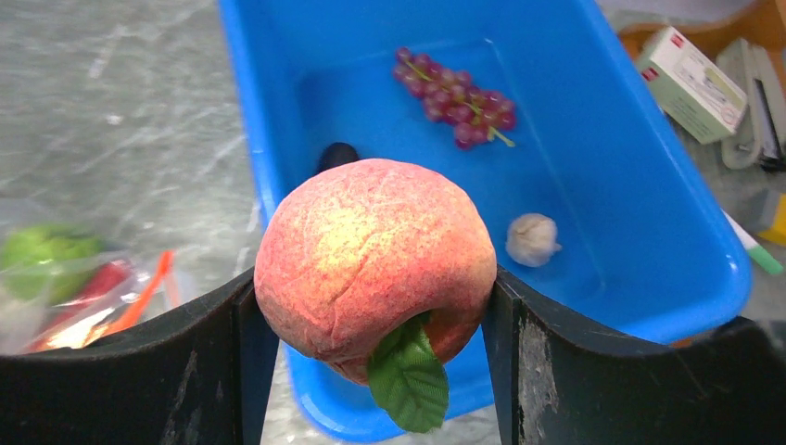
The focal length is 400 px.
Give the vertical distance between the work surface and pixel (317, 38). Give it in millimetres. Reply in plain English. Measured up from the work surface, pixel (317, 38) is at 45 mm.
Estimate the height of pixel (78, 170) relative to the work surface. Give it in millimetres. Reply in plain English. Relative to the work surface, the height of pixel (78, 170) is 0 mm.
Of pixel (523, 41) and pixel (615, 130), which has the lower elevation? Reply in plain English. The one that's lower is pixel (523, 41).
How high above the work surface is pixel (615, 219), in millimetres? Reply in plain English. Pixel (615, 219) is 51 mm above the work surface.
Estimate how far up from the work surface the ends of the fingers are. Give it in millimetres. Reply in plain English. To bring its tips level with the work surface, the hand must descend 228 mm.
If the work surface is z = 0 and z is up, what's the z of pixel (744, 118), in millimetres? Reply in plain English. Relative to the work surface, the height of pixel (744, 118) is 33 mm.
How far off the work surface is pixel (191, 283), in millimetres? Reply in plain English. Measured up from the work surface, pixel (191, 283) is at 0 mm.
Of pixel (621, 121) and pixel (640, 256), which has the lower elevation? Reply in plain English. Of pixel (621, 121) and pixel (640, 256), pixel (640, 256) is lower.
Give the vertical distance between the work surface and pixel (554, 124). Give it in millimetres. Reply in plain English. Measured up from the work surface, pixel (554, 124) is at 33 mm.
